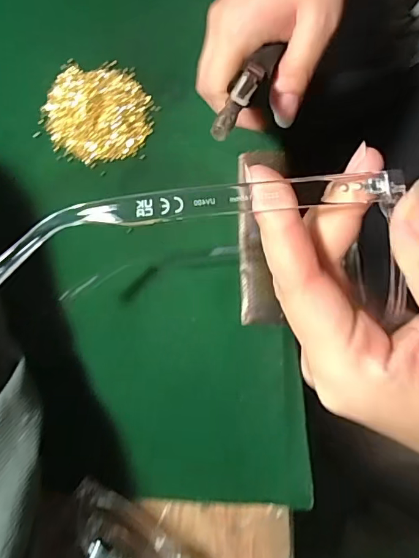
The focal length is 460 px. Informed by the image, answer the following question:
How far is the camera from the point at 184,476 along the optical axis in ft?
1.04

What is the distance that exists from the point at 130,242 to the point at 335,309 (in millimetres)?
195

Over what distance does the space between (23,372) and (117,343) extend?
69 millimetres

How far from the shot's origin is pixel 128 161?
31.5 cm

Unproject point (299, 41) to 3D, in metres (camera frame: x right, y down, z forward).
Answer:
(0.045, -0.121, 0.214)

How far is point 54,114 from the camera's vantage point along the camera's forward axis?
307mm

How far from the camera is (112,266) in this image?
317 millimetres

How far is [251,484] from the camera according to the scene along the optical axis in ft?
1.04

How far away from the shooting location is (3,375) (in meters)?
0.27

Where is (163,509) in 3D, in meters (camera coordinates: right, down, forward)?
(-0.031, 0.133, 0.314)

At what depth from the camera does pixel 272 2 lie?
20.4 centimetres

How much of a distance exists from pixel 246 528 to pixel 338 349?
0.670 feet

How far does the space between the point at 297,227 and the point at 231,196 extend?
0.075 feet

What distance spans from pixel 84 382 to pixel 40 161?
0.15 meters

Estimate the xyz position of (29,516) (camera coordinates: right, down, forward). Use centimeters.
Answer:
(-8.8, 10.9, 24.3)

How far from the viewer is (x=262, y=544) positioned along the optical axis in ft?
1.03

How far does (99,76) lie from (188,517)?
29.7cm

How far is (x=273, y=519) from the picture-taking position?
12.40 inches
